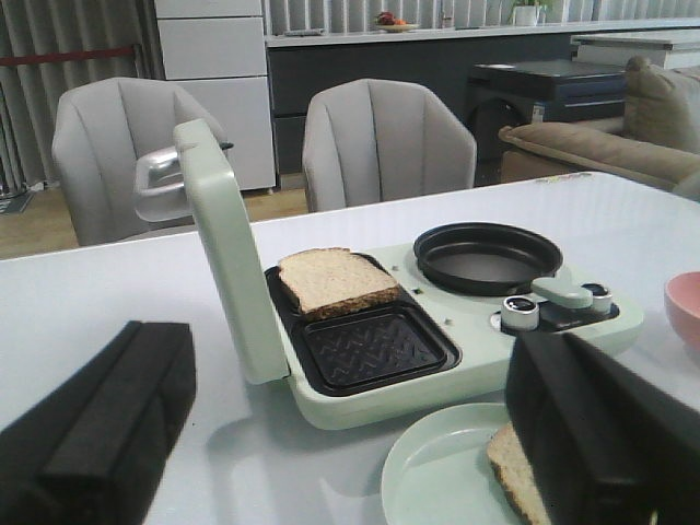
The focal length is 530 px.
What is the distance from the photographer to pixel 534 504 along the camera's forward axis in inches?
14.64

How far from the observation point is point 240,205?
1.047 ft

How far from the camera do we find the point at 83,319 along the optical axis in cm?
64.6

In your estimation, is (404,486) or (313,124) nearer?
(404,486)

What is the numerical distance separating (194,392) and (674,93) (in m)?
2.061

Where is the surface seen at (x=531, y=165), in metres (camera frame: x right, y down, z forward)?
(0.635, -0.256, 1.898)

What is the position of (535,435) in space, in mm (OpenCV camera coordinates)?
(31, 34, 92)

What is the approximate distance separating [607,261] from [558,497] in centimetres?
75.4

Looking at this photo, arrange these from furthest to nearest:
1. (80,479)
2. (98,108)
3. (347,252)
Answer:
1. (98,108)
2. (347,252)
3. (80,479)

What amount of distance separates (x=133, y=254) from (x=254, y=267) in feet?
1.808

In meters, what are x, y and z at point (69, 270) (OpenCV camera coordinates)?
(-0.401, 0.046, 0.771)

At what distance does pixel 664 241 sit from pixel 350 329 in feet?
1.872

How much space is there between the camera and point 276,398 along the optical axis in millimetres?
501

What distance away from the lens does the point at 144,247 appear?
33.01 inches

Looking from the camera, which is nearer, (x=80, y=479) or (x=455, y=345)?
(x=80, y=479)

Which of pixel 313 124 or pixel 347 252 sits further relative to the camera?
pixel 313 124

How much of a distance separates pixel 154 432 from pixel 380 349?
16.00 inches

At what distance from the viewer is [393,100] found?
146.4 centimetres

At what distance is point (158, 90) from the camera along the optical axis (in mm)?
1638

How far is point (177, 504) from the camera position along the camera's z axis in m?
0.401

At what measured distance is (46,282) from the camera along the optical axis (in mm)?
737

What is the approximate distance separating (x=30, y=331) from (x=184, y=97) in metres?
1.167

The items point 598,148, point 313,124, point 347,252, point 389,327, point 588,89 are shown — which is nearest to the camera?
point 389,327
